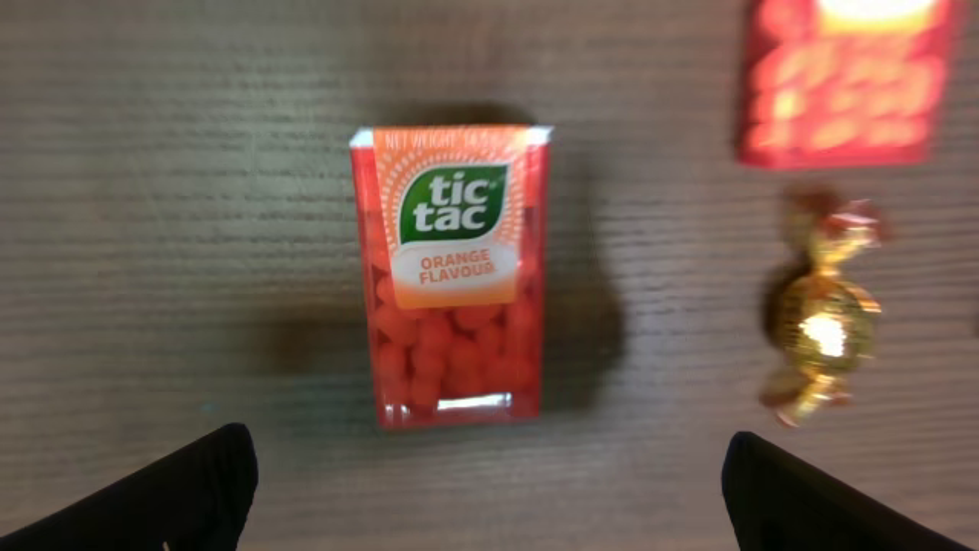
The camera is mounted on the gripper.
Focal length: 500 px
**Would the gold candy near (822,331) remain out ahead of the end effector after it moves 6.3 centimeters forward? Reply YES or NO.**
NO

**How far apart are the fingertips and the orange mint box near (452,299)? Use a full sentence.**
The distance from the fingertips to the orange mint box near (452,299) is 3 centimeters.

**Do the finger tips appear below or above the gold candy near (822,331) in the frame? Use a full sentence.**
The finger tips appear below the gold candy near (822,331) in the frame.

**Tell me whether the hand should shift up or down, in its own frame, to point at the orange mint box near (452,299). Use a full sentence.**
For pointing at the orange mint box near (452,299), the required vertical shift in the tool frame is up.

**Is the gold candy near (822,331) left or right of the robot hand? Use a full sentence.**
Relative to the end effector, the gold candy near (822,331) falls on the right.

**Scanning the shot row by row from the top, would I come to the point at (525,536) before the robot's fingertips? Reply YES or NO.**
NO.

